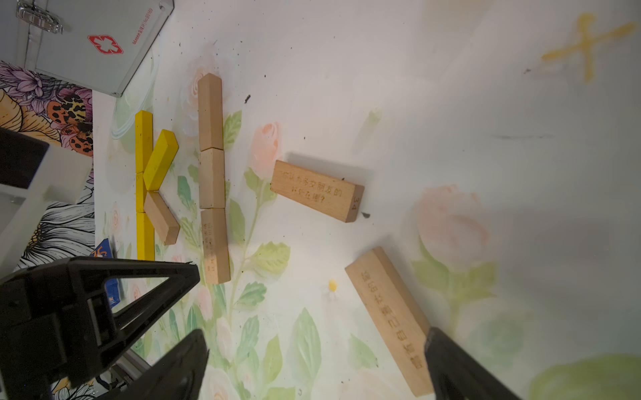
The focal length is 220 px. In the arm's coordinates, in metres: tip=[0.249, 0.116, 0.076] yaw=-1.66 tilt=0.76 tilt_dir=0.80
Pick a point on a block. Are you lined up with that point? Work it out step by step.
Block: pixel (401, 322)
Spot straight below the gripper: (368, 295)
Offset right in the image: about 0.020 m
Offset up in the image: about -0.010 m
Image right, in the arm's axes = (cos(yaw), sin(yaw)) = (cos(-1.66), sin(-1.66)) = (-0.089, -0.996)
Image up, in the arm's axes = (-sin(yaw), cos(yaw)) = (0.996, -0.089)
Move = offset right * image right + offset up * image up = 0.020 * (-0.089, -0.996) + (-0.010) * (0.996, -0.089) = (-0.012, -0.019) m
Goal = tip + move = (0.249, 0.116) + (-0.012, -0.019) = (0.237, 0.097) m
Length of the move = sqrt((-0.012)^2 + (-0.019)^2) = 0.022 m
Lined up (within 0.02 m)? 0.022 >= 0.02, so no
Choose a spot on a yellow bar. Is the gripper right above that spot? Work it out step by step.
Yellow bar: pixel (165, 150)
Spot straight below the gripper: (368, 295)
Offset right in the image: about -0.291 m
Offset up in the image: about 0.120 m
Image right, in the arm's axes = (cos(yaw), sin(yaw)) = (cos(-1.66), sin(-1.66)) = (-0.089, -0.996)
Image up, in the arm's axes = (-sin(yaw), cos(yaw)) = (0.996, -0.089)
Move = offset right * image right + offset up * image up = -0.291 * (-0.089, -0.996) + 0.120 * (0.996, -0.089) = (0.145, 0.279) m
Goal = tip + move = (0.249, 0.116) + (0.145, 0.279) = (0.394, 0.395) m
Length of the move = sqrt(0.145^2 + 0.279^2) = 0.314 m
Lined up (within 0.02 m)? 0.314 >= 0.02, so no
